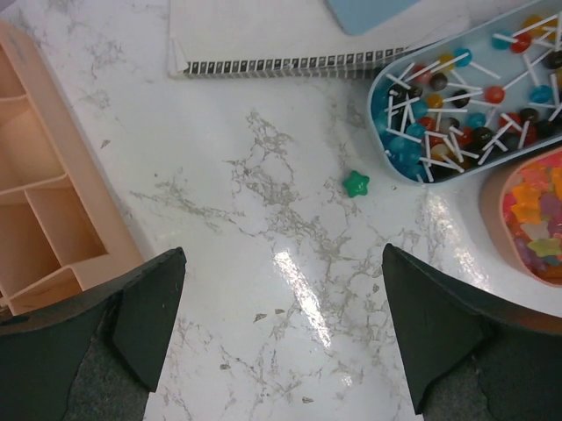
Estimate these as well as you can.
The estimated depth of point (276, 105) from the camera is 31.6cm.
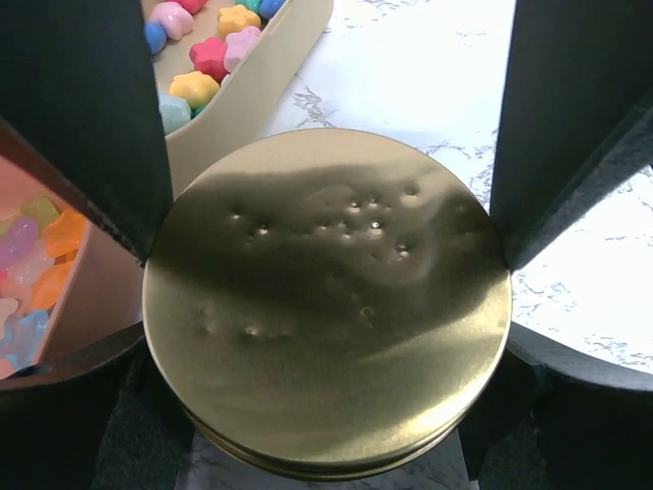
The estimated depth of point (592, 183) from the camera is 6.0cm.
